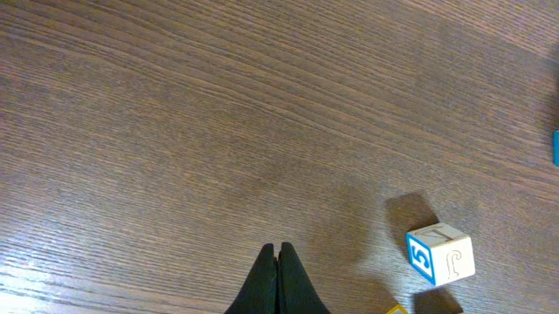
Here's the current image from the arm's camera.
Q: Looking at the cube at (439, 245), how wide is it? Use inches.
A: 1.7 inches
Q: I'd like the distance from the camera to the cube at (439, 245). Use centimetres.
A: 19.2 centimetres
